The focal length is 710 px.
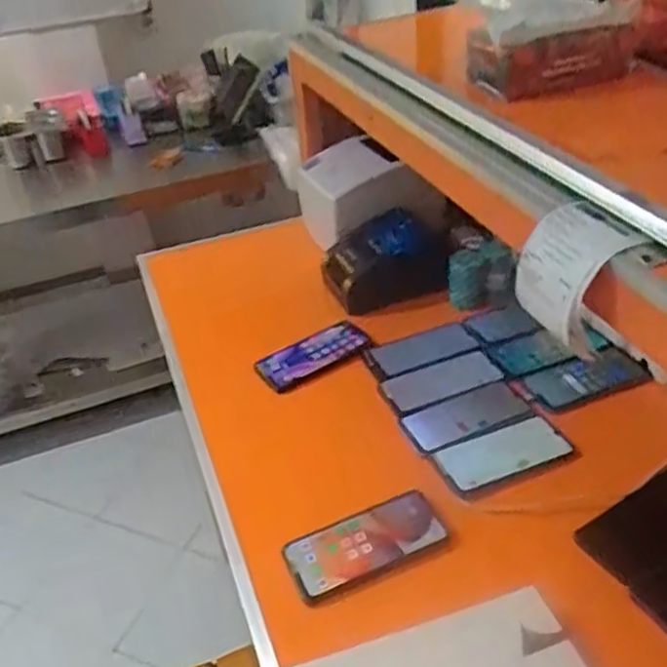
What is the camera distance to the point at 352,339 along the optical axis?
103.7 cm

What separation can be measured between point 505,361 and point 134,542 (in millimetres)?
1385

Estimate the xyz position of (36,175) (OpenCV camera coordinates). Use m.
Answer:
(-0.907, -0.484, 2.167)

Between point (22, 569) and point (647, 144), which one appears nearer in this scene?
point (647, 144)

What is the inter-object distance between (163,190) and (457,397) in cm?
125.6

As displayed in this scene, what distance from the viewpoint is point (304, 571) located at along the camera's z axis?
732 millimetres

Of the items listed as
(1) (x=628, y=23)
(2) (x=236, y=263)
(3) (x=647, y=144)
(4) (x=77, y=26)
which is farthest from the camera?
(4) (x=77, y=26)

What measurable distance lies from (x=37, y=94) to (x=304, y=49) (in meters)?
1.640

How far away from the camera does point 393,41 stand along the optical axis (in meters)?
1.408

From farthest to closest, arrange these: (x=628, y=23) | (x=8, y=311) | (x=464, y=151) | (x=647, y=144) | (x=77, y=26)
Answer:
(x=8, y=311), (x=77, y=26), (x=464, y=151), (x=647, y=144), (x=628, y=23)

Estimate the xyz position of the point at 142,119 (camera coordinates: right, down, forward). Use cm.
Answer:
(-54.5, -61.2, 202.9)

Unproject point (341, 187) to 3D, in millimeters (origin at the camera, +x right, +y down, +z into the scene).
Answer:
(14, -246, 1198)

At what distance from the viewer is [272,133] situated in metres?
1.916

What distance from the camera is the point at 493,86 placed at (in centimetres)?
86.4

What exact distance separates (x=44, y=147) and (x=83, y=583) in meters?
1.253

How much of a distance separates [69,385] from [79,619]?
26.24 inches

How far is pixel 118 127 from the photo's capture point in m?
2.088

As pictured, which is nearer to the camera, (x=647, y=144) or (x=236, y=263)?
(x=647, y=144)

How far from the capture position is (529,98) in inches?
35.38

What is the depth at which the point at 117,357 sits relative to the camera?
88.04 inches

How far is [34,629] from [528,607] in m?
1.707

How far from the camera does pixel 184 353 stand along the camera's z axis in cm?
153.2
